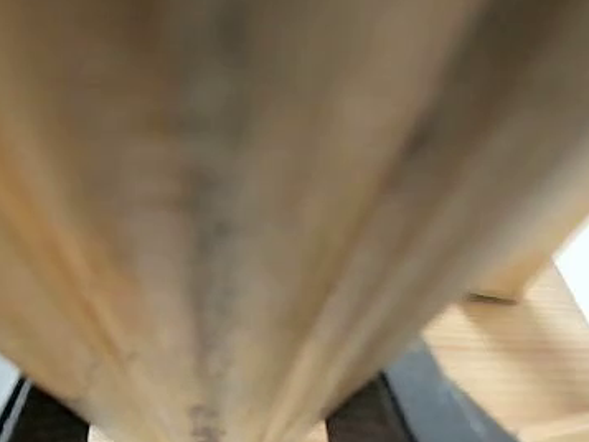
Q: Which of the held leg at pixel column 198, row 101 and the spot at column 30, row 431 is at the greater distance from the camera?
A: spot at column 30, row 431
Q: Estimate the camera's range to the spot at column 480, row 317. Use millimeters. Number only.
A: 226
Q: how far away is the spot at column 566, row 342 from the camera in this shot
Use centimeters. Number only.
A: 22.4
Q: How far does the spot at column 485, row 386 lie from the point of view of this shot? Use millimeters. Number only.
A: 202
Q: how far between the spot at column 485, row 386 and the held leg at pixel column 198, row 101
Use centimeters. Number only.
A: 19.9
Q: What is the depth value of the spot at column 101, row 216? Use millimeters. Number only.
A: 42
